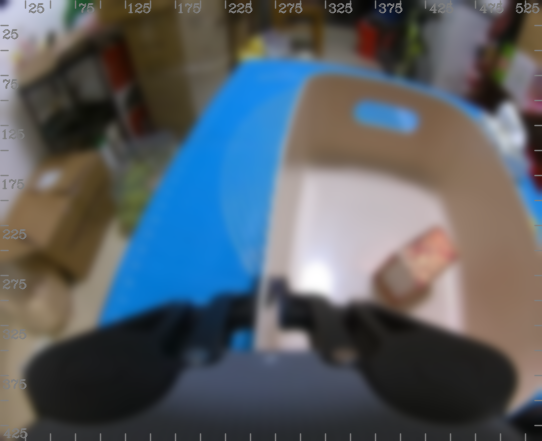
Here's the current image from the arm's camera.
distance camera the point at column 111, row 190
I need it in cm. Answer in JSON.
{"estimate_cm": 68.6}

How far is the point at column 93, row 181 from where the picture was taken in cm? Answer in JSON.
{"estimate_cm": 68.0}

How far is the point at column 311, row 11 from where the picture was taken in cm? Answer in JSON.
{"estimate_cm": 131.0}

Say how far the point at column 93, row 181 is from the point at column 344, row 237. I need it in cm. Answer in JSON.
{"estimate_cm": 80.6}

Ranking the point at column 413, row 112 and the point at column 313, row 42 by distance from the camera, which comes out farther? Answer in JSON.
{"estimate": "point at column 313, row 42"}

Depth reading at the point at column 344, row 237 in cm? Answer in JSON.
{"estimate_cm": 25.0}

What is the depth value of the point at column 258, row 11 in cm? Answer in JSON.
{"estimate_cm": 136.2}

